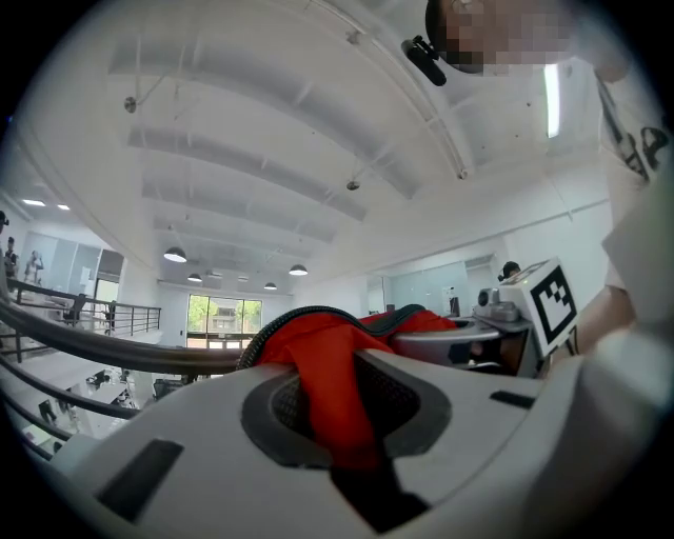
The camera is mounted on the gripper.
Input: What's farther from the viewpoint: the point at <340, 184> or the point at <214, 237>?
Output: the point at <214, 237>
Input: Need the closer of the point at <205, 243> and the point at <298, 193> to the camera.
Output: the point at <298, 193>
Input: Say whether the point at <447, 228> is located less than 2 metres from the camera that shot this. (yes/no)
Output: no
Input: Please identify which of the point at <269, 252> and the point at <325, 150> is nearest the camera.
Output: the point at <325, 150>
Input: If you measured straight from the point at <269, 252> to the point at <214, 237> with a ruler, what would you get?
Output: 1.90 metres
